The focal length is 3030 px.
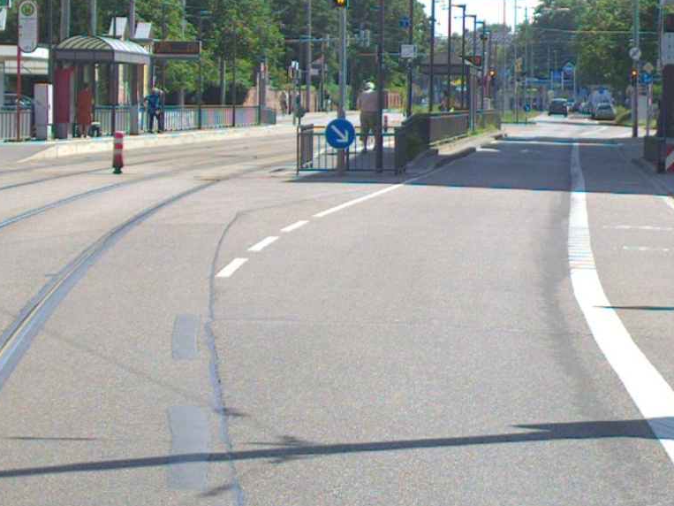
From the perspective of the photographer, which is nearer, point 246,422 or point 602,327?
point 246,422

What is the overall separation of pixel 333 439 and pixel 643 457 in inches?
55.4

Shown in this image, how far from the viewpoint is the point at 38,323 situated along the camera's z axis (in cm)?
2020

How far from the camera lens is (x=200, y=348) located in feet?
59.8

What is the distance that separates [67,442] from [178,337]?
18.2 ft

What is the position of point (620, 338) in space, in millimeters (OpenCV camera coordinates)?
(1901, 567, 20326)

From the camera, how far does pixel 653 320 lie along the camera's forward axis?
22120mm

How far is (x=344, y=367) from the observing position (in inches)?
673

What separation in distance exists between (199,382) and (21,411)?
192 centimetres

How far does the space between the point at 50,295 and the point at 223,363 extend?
555cm

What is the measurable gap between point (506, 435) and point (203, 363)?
387 centimetres

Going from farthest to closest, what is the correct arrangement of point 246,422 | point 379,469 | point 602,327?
1. point 602,327
2. point 246,422
3. point 379,469

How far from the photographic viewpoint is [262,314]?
21.4 m

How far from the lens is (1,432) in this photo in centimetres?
1358

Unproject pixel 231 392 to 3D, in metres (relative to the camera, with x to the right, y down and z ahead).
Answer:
(-0.54, 0.71, 15.62)

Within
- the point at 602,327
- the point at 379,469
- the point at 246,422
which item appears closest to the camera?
the point at 379,469

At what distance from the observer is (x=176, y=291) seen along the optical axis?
2338 centimetres

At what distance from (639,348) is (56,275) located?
23.4 ft

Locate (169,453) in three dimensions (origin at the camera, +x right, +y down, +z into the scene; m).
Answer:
(-0.72, 0.85, 12.97)

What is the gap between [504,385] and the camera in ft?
54.0

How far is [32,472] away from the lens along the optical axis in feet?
40.0
